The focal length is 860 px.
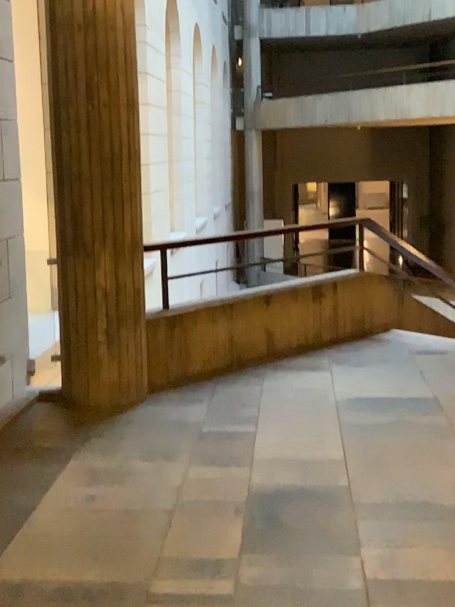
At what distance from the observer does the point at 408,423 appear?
4.74 meters

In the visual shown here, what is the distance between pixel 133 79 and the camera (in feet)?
16.0

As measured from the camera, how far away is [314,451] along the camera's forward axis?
4.36 meters

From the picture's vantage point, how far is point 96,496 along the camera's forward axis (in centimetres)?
386

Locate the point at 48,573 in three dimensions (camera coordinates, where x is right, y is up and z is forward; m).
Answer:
(-0.65, -0.98, 3.20)

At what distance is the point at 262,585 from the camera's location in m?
3.11

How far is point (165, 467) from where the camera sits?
4.19m

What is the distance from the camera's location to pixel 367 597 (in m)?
3.02

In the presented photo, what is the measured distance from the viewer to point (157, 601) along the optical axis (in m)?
3.01

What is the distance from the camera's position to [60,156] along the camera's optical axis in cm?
491
